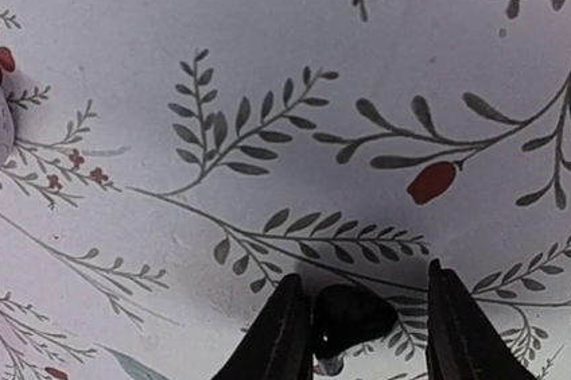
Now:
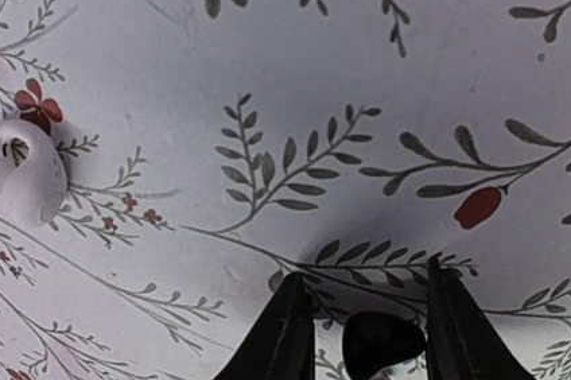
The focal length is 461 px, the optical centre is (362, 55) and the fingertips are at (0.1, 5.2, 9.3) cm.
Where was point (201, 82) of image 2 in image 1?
[159, 36]
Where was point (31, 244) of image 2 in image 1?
out of view
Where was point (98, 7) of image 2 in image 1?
out of view
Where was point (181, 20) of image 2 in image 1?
out of view
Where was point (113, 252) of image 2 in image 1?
[57, 213]
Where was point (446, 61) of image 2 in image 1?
[407, 29]
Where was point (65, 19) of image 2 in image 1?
out of view
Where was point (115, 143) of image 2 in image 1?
[66, 95]
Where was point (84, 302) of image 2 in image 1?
[23, 267]
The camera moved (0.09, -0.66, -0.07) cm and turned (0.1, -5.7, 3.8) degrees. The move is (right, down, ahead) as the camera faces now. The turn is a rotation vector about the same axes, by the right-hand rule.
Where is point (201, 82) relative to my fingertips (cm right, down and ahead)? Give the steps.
Same point in image 1: (159, 36)
Lens distortion: noticeable, but triangulation still works here
Without the rotation = (159, 36) rotated by (-0.1, 5.7, -3.8) degrees = (211, 49)
Shift in y = 49 - 82 = -33 px
Pixels from centre = 49 - 55 = -6 px
Depth = (focal length × move down - pixels from centre × move ahead) / shift = (461 × (-0.66) - (-6) × (-0.07)) / (-33) = (-304.26 - 0.42) / (-33) = -304.68 / (-33) = 9.2 cm
Right of the camera ≈ -3.4 cm
Down from the camera ≈ 0.6 cm
From the fingertips = (right, down, depth) - fingertips = (-3.4, 0.6, 9.2) - (0.1, 5.2, 9.3) = (-3.5, -4.6, -0.1) cm
Would closing now pinch that exact spot? no
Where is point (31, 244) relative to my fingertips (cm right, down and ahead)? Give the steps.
Same point in image 1: out of view, so can't triangulate
Estimated depth ≈ 9.5 cm
Right of the camera ≈ -9.0 cm
Down from the camera ≈ 5.2 cm
From the fingertips = (right, down, depth) - fingertips = (-9.0, 5.2, 9.5) - (0.1, 5.2, 9.3) = (-9.1, 0.0, 0.2) cm
Would closing now pinch that exact spot? no
